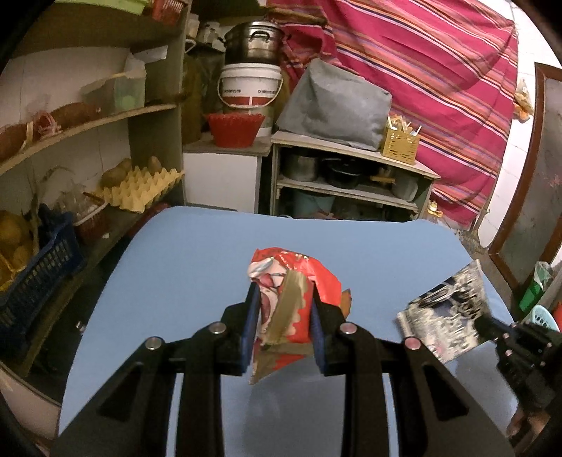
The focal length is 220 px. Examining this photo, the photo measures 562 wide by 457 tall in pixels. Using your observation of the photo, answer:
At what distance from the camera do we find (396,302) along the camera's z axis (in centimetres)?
27.0

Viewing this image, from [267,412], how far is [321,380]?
0.065 metres

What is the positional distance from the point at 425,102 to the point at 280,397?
145.1cm

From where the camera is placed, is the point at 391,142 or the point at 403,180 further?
the point at 403,180

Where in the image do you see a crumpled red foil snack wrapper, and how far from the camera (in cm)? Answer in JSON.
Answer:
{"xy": [294, 298], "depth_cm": 10.5}

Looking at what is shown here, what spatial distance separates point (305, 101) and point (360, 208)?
64.3 cm

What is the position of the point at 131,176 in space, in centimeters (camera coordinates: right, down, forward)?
(-57.6, -21.0, 66.4)

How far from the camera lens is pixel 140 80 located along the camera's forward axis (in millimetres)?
423

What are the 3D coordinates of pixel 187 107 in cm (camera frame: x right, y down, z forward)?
(-38.9, -51.3, 73.0)

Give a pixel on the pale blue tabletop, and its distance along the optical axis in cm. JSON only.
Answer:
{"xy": [182, 266], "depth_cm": 29.1}

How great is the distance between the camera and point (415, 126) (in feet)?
3.280

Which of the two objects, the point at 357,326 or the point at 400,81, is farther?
the point at 400,81

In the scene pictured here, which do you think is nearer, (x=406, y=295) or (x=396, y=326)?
(x=396, y=326)

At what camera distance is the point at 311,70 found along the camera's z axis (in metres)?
0.747

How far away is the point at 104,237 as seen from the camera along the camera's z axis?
0.430m

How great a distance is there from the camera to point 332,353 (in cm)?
6.6

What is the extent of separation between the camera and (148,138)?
2.209 ft

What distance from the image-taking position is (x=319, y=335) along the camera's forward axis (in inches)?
3.12

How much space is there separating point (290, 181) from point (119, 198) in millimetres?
705
